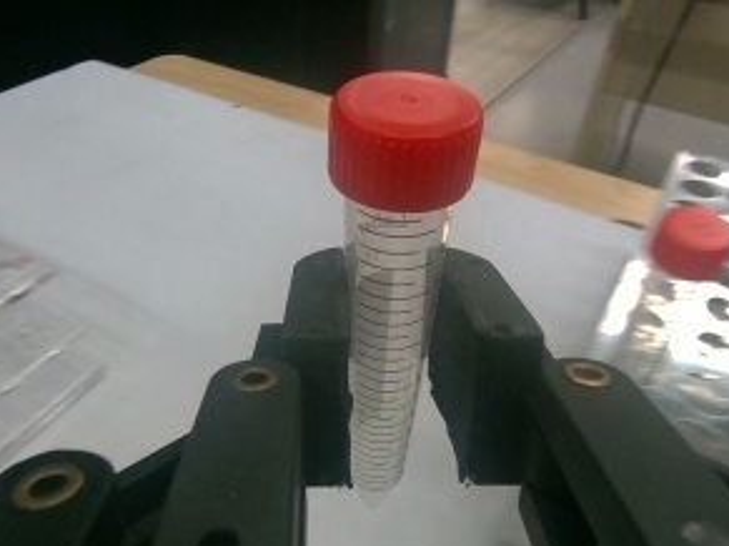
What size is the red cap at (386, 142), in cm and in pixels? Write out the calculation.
True size ≈ 1.9 cm
Opposite edges: (329, 142), (479, 142)
Size in the image = 479 − 329 = 150 px
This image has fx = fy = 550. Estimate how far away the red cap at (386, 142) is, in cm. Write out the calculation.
Distance from the camera = focal length × true size / size in the image = 550 × 1.9 / 150 = 7.0 cm
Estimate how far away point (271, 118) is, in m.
0.482
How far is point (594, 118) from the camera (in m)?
1.472
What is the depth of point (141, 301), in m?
0.313
